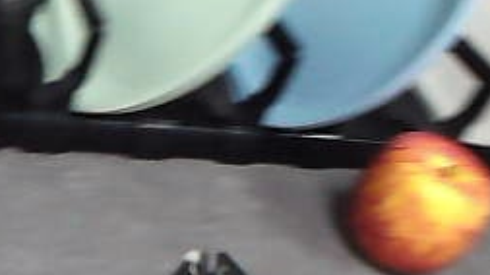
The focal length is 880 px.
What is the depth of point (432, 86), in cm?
60.6
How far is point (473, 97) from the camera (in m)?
0.57
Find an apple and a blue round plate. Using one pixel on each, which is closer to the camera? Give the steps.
Apple: pixel (423, 202), depth: about 44.7 cm
Blue round plate: pixel (380, 2), depth: about 51.8 cm
Comparison: 44.7 < 51.8
Answer: apple
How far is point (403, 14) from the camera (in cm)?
49.8
